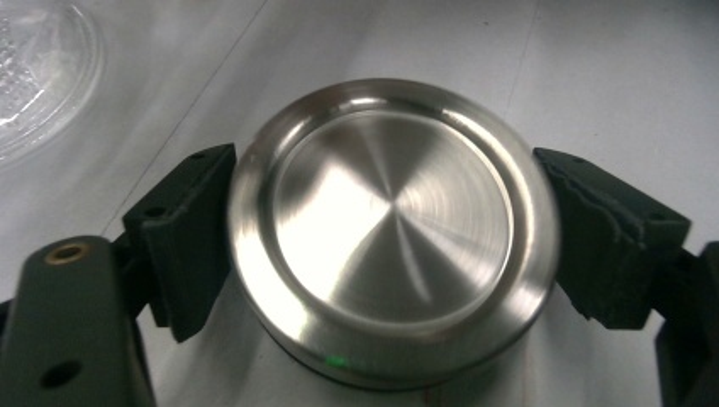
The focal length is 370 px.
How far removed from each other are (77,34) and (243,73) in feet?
0.200

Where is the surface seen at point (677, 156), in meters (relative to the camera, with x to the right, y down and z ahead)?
(0.100, -0.015, 0.115)

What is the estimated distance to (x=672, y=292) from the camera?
0.218 feet

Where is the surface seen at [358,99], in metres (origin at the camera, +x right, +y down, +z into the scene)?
(0.000, -0.025, 0.087)

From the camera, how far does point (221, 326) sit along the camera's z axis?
3.34 inches

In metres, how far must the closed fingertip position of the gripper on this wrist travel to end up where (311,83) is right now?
0.043

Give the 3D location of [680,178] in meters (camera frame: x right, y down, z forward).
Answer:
(0.099, -0.008, 0.112)

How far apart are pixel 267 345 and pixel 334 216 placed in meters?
0.040

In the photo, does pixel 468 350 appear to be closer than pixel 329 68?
Yes

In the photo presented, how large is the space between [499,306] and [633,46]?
0.122 metres

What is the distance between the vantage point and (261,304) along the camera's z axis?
2.68 inches

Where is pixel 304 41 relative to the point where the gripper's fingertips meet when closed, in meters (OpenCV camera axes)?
(-0.024, -0.052, 0.020)

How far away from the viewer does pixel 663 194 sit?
11.0cm

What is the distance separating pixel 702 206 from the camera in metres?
0.109

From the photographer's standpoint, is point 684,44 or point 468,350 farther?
point 684,44

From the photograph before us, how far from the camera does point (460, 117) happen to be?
86 mm

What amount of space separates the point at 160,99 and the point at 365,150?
0.252 ft

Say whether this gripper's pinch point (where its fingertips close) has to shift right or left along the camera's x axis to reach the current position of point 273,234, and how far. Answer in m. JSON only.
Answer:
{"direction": "left", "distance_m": 0.022}

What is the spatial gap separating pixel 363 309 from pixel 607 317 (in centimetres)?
5.0

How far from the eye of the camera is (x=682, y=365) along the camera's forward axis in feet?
0.201

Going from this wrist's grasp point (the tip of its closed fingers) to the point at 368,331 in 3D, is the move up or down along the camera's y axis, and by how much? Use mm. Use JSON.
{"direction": "down", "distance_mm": 28}

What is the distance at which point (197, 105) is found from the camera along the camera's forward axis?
0.117 meters

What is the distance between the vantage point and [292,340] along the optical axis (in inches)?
2.58

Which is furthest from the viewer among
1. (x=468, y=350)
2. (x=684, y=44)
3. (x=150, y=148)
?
(x=684, y=44)

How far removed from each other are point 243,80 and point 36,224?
0.072 meters

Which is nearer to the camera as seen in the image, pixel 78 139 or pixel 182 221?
pixel 182 221

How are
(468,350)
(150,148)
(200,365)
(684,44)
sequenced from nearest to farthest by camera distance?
1. (468,350)
2. (200,365)
3. (150,148)
4. (684,44)
